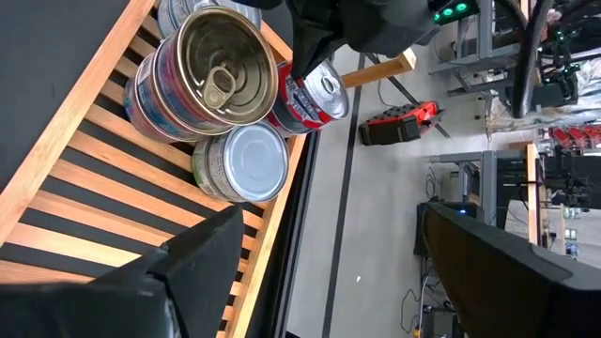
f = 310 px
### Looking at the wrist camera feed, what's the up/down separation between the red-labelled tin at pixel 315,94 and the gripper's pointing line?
up by 15 mm

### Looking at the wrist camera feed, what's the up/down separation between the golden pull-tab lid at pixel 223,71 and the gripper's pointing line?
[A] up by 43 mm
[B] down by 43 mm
[A]

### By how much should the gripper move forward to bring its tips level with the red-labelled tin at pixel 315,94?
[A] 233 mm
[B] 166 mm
[A]

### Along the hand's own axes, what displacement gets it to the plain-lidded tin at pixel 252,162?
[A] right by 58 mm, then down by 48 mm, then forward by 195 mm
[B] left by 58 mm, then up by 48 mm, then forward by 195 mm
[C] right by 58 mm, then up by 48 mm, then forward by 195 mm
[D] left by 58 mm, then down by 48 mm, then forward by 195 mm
[D]

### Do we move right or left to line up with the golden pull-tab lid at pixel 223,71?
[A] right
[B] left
[B]

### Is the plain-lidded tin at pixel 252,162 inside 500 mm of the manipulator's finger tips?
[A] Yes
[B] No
[A]

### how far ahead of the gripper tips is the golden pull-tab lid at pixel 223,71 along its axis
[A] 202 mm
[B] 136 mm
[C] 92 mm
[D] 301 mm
[B]

